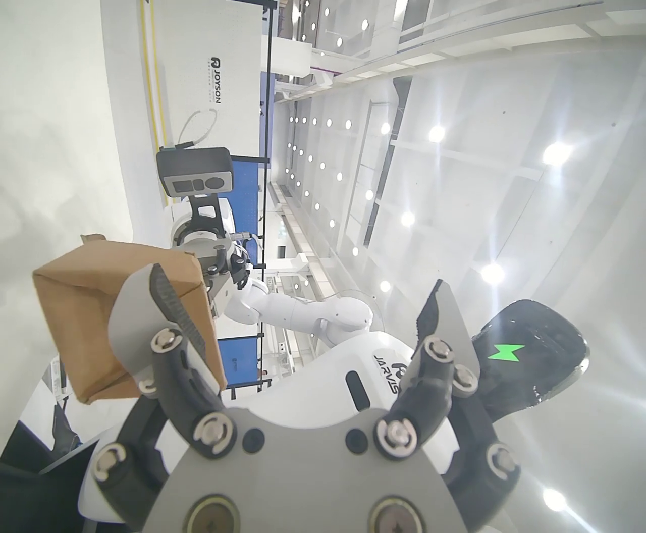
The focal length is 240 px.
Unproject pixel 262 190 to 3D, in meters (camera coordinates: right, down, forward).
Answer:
(-0.581, -1.024, 3.043)

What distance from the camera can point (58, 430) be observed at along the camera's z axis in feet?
1.945

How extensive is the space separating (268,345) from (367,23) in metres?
7.913

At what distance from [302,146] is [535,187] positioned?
7224 millimetres

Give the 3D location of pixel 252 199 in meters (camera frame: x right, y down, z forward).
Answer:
(-0.697, -0.887, 2.991)

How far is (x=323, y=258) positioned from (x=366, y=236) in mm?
1832

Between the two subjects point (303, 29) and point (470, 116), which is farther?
point (303, 29)

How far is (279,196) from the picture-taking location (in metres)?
8.896

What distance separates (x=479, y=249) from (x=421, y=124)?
2822mm

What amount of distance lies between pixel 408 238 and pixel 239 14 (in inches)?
184.34

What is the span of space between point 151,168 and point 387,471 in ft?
10.224

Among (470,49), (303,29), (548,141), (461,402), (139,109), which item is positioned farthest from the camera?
(303,29)

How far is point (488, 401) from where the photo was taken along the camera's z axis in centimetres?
42.6

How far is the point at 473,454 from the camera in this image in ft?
0.204

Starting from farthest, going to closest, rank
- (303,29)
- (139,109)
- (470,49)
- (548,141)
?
(303,29)
(470,49)
(548,141)
(139,109)

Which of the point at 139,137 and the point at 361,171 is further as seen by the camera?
the point at 361,171

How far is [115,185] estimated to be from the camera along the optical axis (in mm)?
509

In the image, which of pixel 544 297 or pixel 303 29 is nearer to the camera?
pixel 544 297

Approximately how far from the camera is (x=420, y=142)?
492.9 centimetres

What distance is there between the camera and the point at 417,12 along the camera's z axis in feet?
13.739

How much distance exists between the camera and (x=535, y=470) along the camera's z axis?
124.46 inches

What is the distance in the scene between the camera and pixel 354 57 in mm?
5721

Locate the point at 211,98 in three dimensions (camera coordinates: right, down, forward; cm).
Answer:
(-96.6, -171.7, 232.8)
